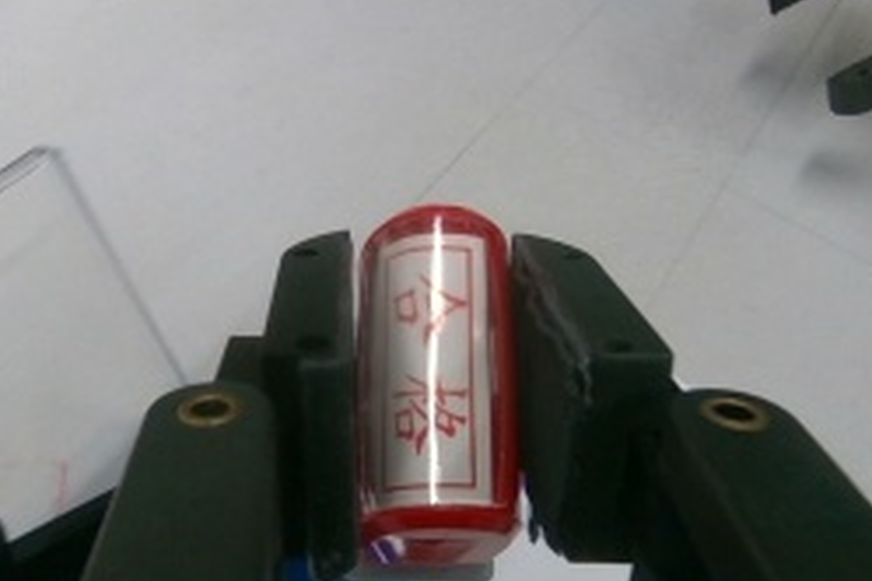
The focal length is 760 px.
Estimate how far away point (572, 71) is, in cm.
33.3
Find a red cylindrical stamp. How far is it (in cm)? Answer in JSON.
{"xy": [436, 414], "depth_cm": 10.1}
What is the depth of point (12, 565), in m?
0.066
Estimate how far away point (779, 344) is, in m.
0.264
